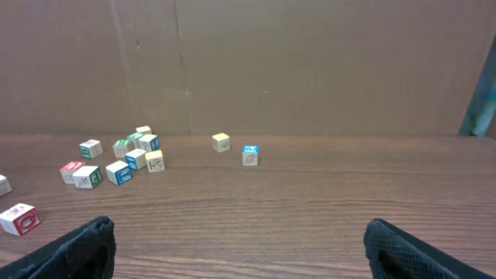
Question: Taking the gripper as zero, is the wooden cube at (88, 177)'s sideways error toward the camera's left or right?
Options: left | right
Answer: left

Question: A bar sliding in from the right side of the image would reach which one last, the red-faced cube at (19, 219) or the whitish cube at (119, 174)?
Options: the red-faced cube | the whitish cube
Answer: the red-faced cube

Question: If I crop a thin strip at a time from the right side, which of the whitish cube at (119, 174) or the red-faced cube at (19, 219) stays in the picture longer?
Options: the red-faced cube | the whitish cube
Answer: the red-faced cube

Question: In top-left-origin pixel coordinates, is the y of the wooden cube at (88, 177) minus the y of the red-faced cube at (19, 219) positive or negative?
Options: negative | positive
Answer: negative

